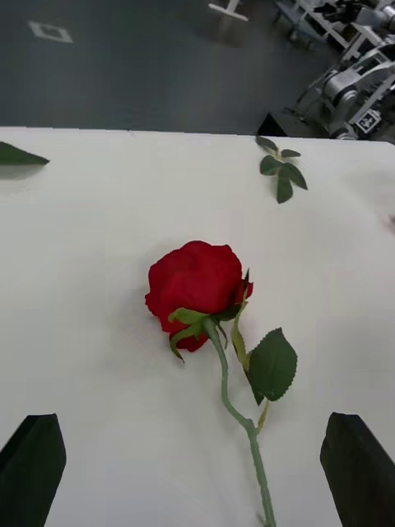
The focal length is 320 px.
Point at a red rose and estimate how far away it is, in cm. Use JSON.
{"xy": [202, 277], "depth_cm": 24.2}
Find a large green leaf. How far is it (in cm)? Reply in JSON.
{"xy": [292, 173], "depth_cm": 53.9}
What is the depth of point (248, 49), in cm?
339.2
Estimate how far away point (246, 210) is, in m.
0.433
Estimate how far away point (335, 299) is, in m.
0.411
